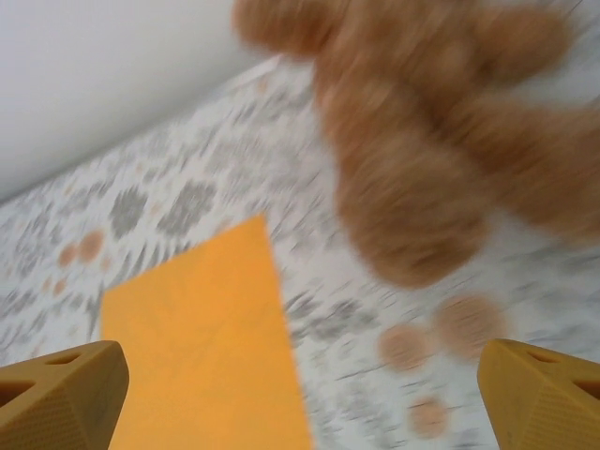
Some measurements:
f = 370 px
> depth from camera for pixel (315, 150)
12.2 inches
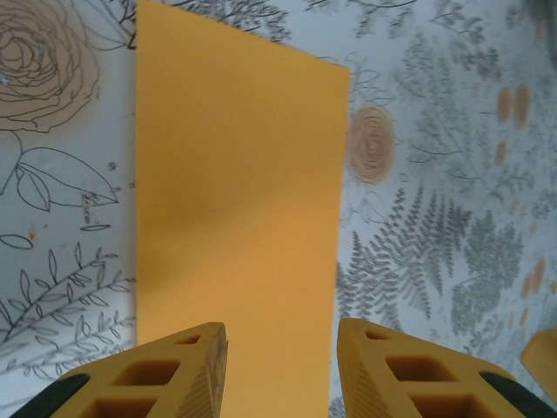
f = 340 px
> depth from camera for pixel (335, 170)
6.3 inches
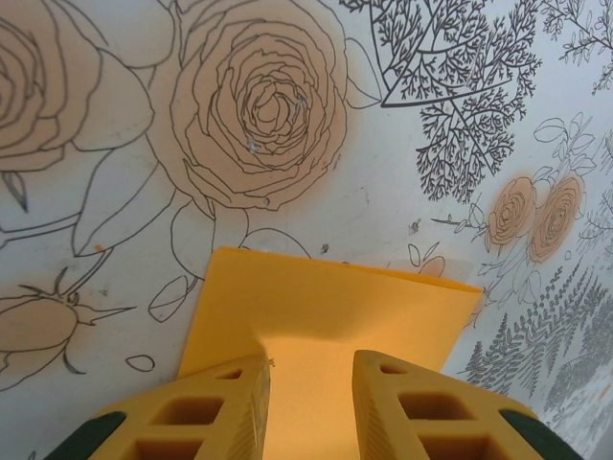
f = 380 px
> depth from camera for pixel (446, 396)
2.8 inches
